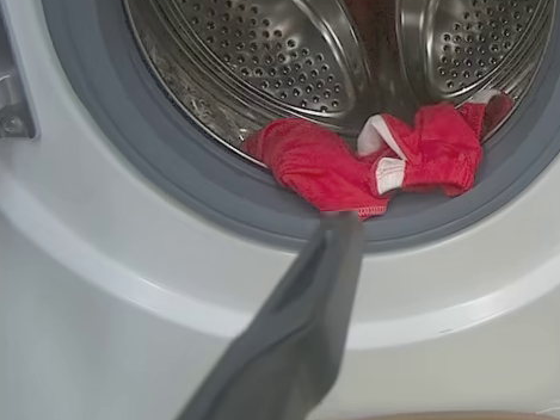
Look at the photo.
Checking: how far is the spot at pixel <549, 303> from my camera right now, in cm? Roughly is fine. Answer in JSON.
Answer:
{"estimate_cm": 43}
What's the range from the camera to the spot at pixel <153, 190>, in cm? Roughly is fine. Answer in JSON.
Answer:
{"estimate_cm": 45}
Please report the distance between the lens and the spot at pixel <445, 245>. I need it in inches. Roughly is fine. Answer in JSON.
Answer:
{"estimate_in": 17}
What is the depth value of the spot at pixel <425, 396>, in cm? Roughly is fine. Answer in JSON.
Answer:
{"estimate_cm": 50}
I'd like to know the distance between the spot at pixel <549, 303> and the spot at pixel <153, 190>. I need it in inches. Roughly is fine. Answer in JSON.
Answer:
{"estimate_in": 12}
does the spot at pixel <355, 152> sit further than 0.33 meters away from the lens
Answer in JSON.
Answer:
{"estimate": true}
